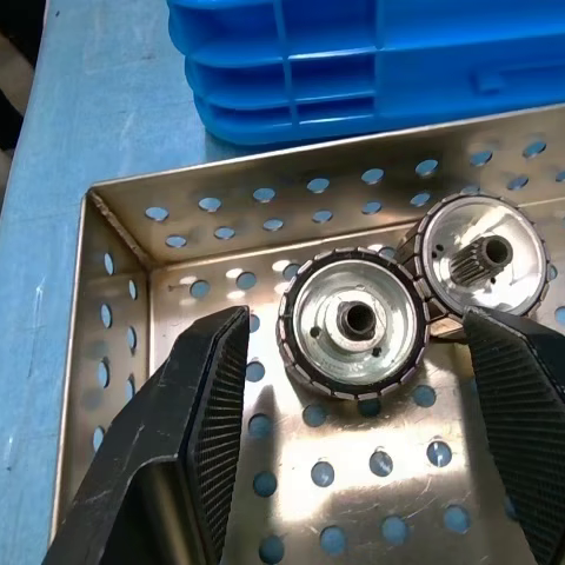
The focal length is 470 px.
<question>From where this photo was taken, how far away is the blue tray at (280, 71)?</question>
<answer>13.4 centimeters</answer>
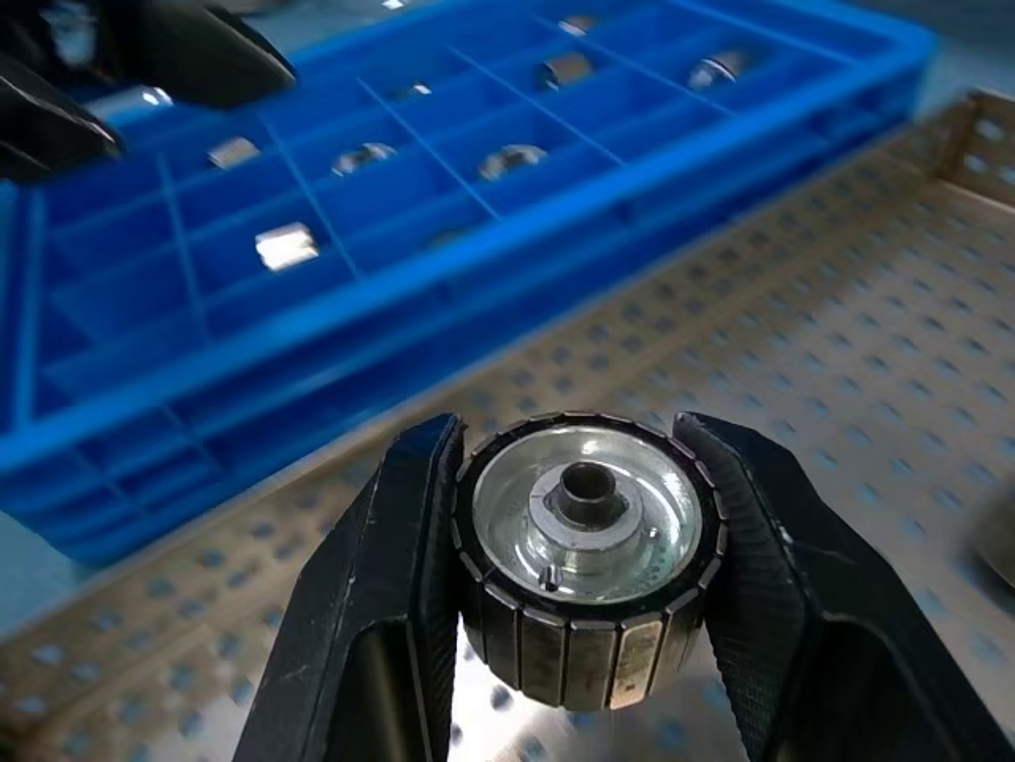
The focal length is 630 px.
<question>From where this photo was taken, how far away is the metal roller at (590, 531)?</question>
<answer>7.4 centimeters</answer>
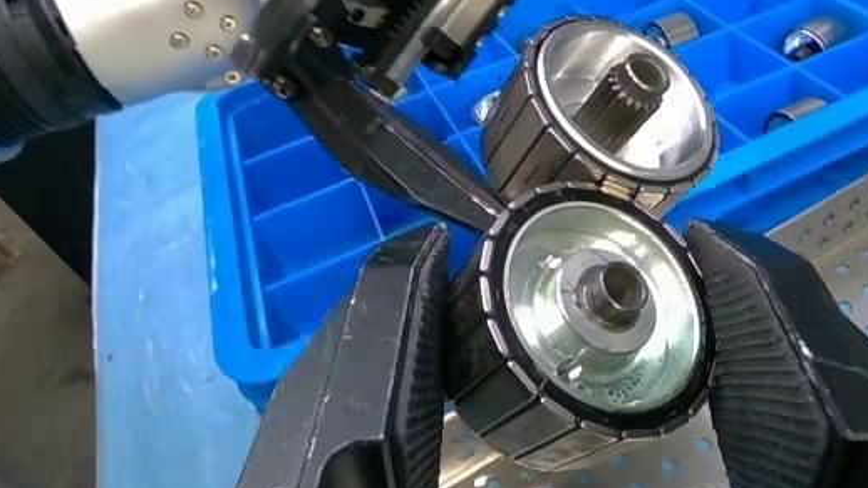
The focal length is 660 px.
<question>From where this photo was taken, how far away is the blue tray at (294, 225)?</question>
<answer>30.5 centimeters</answer>
